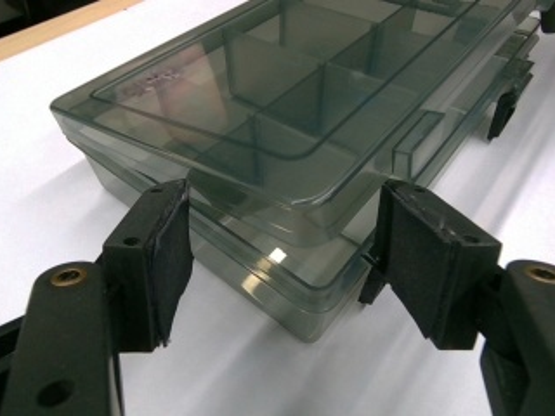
The camera sees pixel (366, 371) at a depth of five inches.
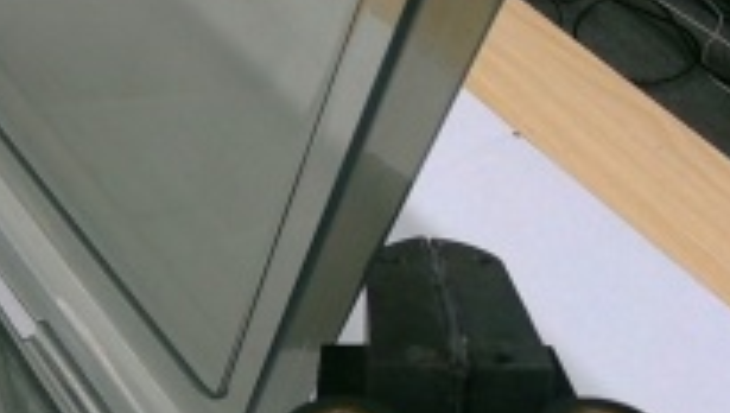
The camera sees pixel (514, 112) at a depth of twelve inches.
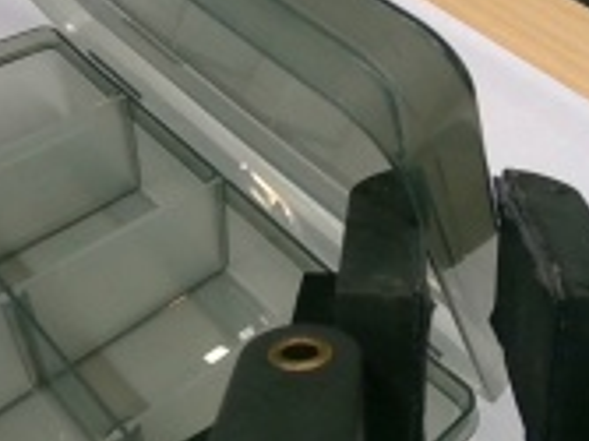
The camera sees pixel (583, 132) at a depth of twelve inches.
